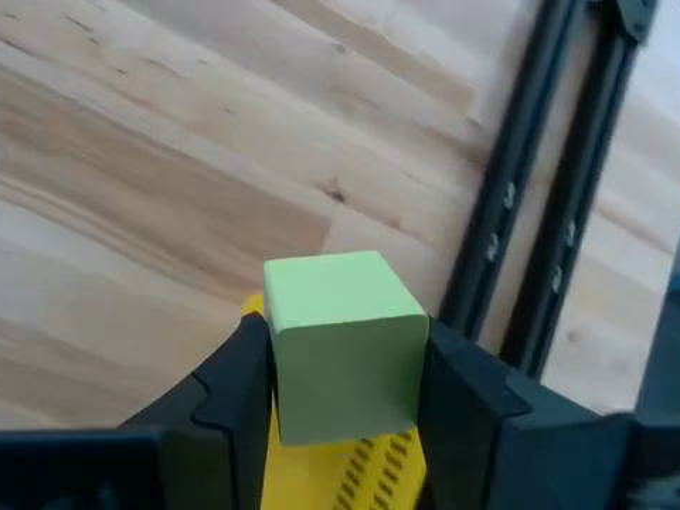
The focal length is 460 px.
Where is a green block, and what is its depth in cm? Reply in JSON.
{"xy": [347, 318], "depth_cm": 8.5}
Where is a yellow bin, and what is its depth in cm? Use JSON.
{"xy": [363, 473], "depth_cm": 25.4}
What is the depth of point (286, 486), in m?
0.260
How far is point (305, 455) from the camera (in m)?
0.264
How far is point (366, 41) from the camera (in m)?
0.282
